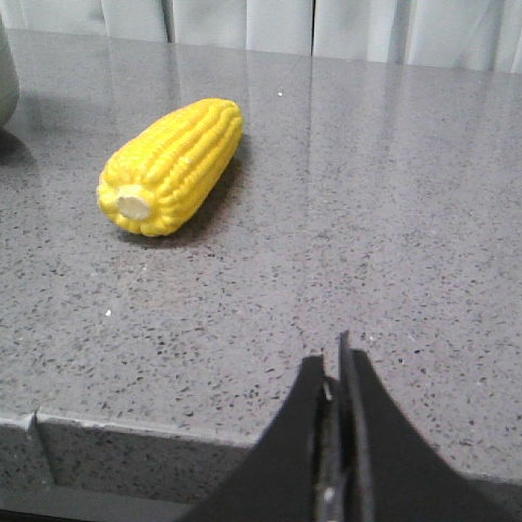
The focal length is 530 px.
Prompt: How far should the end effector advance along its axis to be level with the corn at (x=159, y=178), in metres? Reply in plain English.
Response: Moving straight along its axis, the tool tip reaches the level of the corn at (x=159, y=178) after 0.166 m.

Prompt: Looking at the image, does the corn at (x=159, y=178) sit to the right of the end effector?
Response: Nope

